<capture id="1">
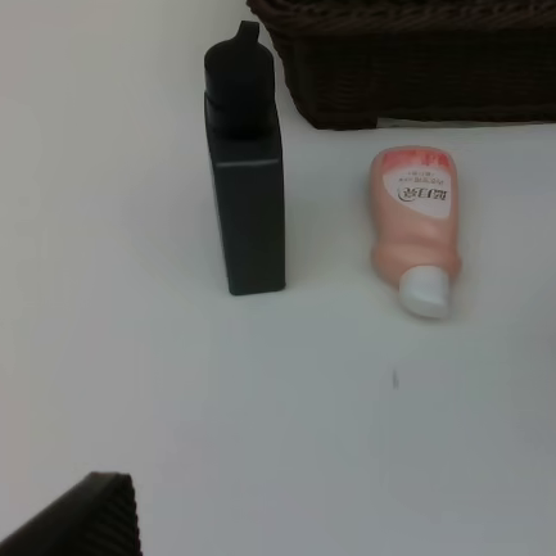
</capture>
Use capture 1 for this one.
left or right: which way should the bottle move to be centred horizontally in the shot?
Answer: left
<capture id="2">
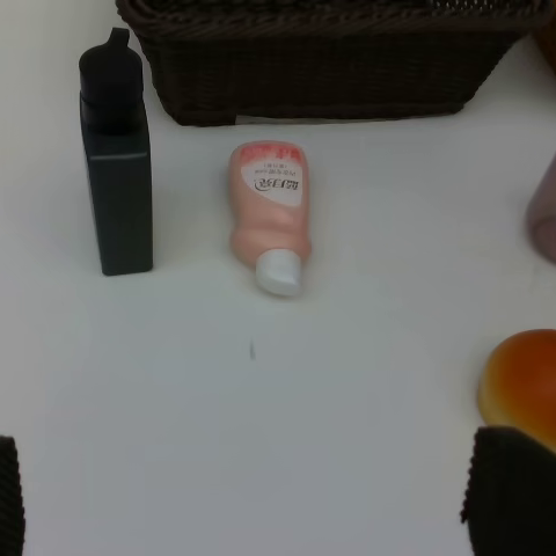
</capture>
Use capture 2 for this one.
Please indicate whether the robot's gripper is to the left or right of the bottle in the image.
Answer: right
